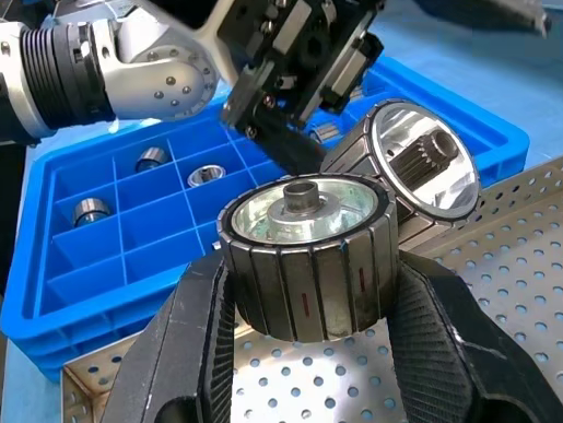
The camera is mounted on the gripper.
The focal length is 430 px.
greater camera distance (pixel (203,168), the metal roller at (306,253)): Pixel (203,168).
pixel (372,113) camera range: 12.1 centimetres.
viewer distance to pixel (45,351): 23.8 centimetres.
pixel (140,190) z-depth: 37.6 centimetres.
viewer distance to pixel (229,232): 8.7 centimetres.
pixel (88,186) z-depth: 40.9 centimetres.
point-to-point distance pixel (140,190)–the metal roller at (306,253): 32.9 centimetres.
